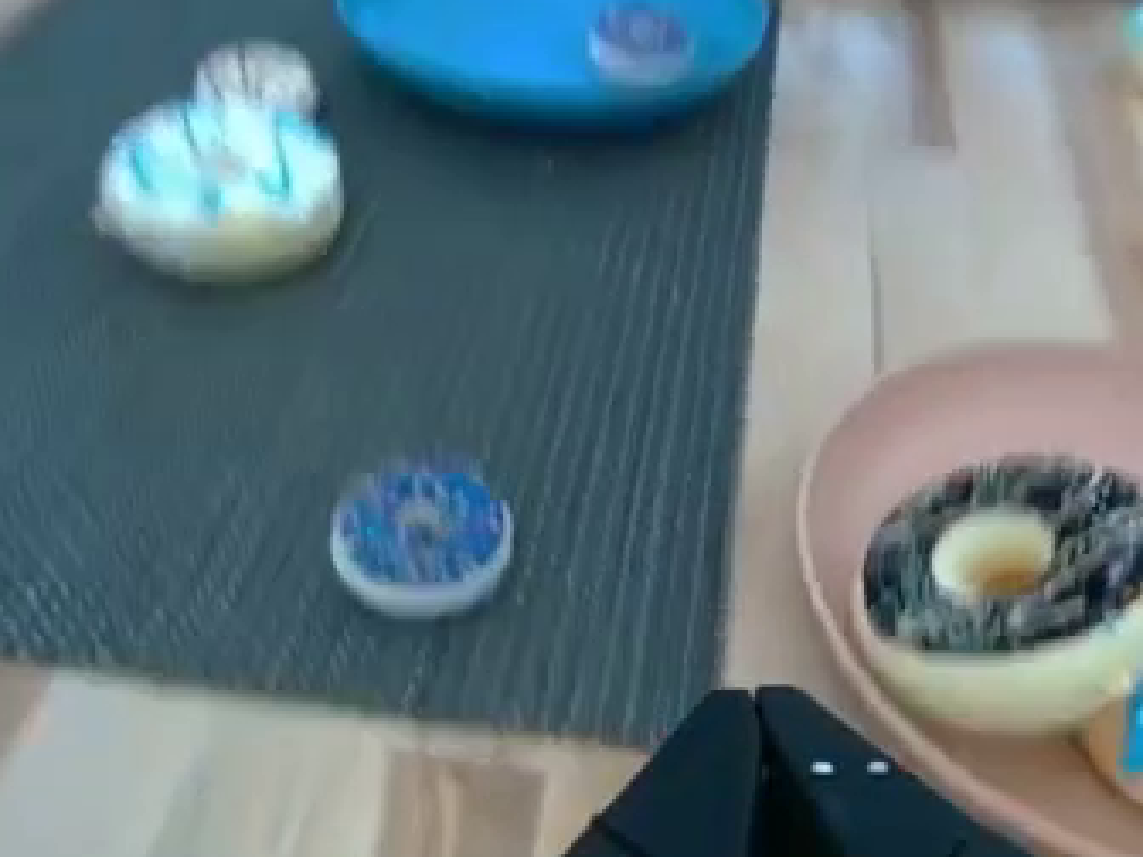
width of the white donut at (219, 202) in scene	8.3 centimeters
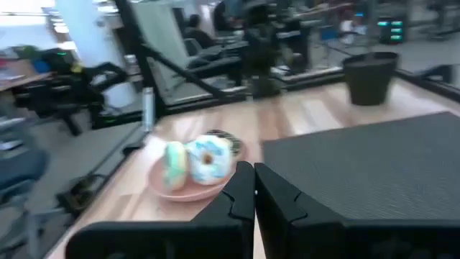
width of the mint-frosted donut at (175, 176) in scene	3.5 centimeters
